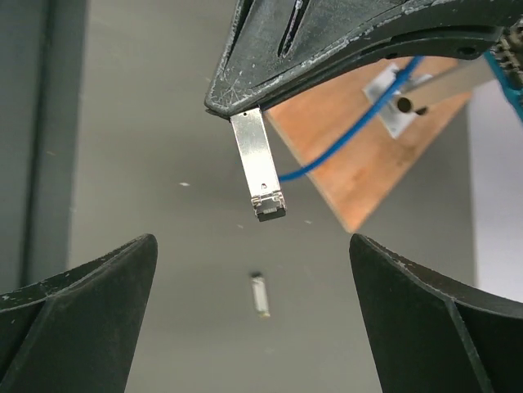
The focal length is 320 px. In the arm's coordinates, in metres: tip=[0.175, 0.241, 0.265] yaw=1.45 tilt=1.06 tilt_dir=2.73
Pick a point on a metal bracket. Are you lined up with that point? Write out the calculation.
Metal bracket: pixel (267, 201)
Going straight down, the gripper lands at: (156, 239)
Error right in the picture ≈ 0.001 m
Error up in the picture ≈ 0.018 m
Picture right, in the arm's axes = (cos(yaw), sin(yaw)) = (cos(1.45), sin(1.45)) = (0.121, 0.993)
Picture up, in the arm's axes = (-sin(yaw), cos(yaw)) = (-0.993, 0.121)
Move = error right × picture right + error up × picture up = 0.001 × (0.121, 0.993) + 0.018 × (-0.993, 0.121) = (-0.018, 0.003) m
New position = tip + move = (0.175, 0.241) + (-0.018, 0.003) = (0.157, 0.244) m
Distance to move = √((-0.018)² + 0.003²) = 0.018 m
Lined up (within 0.02 m)? 0.018 < 0.02, so yes
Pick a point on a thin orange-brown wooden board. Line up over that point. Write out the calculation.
Thin orange-brown wooden board: pixel (355, 180)
Going straight down, the gripper lands at: (156, 239)
Error right in the picture ≈ 0.291 m
Error up in the picture ≈ 0.092 m
Picture right, in the arm's axes = (cos(yaw), sin(yaw)) = (cos(1.45), sin(1.45)) = (0.121, 0.993)
Picture up, in the arm's axes = (-sin(yaw), cos(yaw)) = (-0.993, 0.121)
Move = error right × picture right + error up × picture up = 0.291 × (0.121, 0.993) + 0.092 × (-0.993, 0.121) = (-0.056, 0.300) m
New position = tip + move = (0.175, 0.241) + (-0.056, 0.300) = (0.119, 0.541) m
Distance to move = √((-0.056)² + 0.300²) = 0.305 m
Already lined up (within 0.02 m)? 0.305 ≥ 0.02, so no
